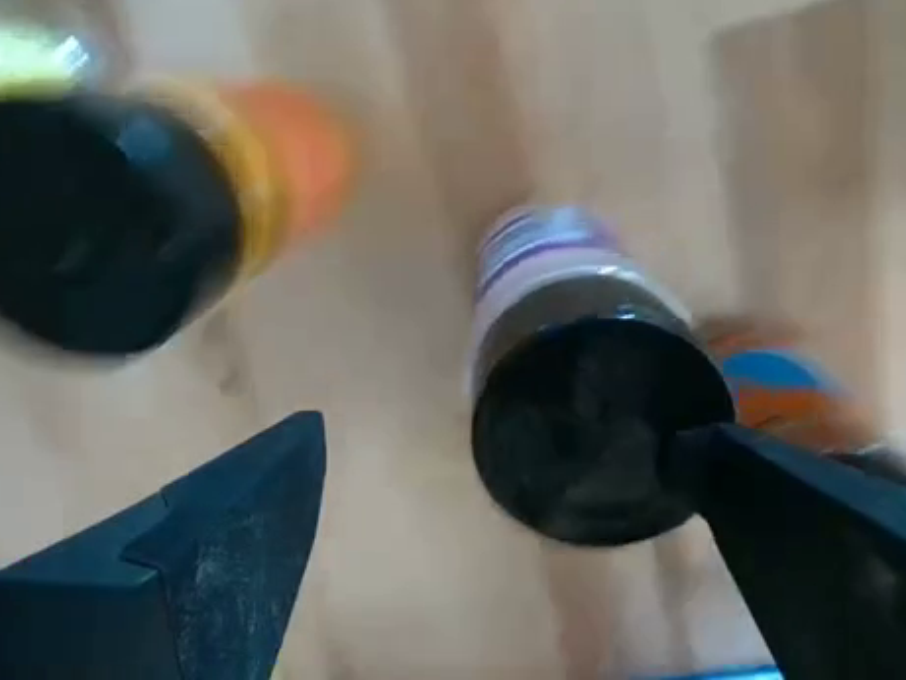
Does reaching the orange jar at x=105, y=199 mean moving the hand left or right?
left
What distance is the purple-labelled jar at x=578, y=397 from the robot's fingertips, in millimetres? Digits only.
13
